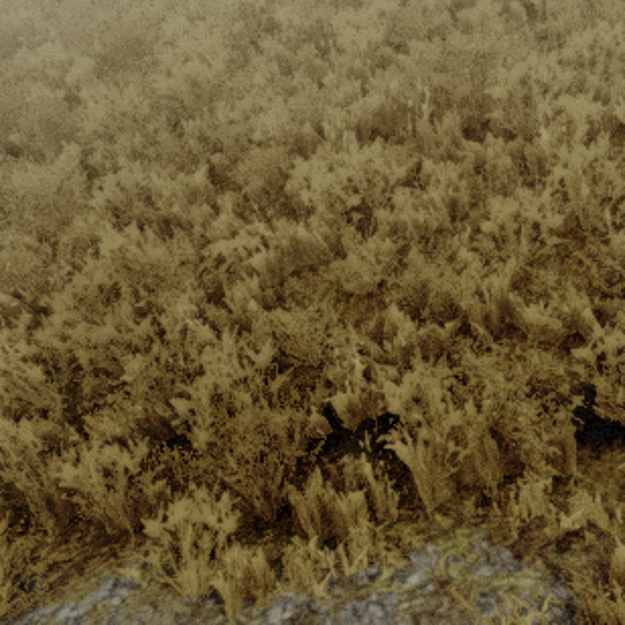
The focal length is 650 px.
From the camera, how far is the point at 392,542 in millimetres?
3023

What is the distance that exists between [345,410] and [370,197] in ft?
5.87

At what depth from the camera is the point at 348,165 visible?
4.57m

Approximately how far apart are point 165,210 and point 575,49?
11.1 ft

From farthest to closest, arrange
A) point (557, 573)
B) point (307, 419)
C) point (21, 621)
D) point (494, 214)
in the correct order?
point (494, 214)
point (307, 419)
point (21, 621)
point (557, 573)

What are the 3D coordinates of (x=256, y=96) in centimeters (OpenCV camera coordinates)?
(-49, -188, 547)

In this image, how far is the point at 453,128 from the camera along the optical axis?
480 cm

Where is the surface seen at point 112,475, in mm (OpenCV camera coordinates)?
(-1101, 880, 3597)

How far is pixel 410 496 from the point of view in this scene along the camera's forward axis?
3293 millimetres

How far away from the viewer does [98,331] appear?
3.86 metres

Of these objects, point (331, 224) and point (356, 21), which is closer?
point (331, 224)

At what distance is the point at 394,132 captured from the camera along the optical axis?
5.39m

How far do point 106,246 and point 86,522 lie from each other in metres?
1.81

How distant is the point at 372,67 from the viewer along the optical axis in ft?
19.4

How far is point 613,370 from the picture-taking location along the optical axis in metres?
3.27

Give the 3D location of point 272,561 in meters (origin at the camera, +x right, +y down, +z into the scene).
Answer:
(-0.18, 1.10, 2.98)

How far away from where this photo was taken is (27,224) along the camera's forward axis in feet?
18.0

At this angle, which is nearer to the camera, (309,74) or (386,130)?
(386,130)

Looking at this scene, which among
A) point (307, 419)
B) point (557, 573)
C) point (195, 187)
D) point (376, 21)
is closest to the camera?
point (557, 573)

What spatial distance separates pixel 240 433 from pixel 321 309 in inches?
40.6

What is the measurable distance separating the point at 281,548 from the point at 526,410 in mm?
1308

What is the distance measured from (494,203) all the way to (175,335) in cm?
209

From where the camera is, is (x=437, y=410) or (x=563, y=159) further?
(x=563, y=159)
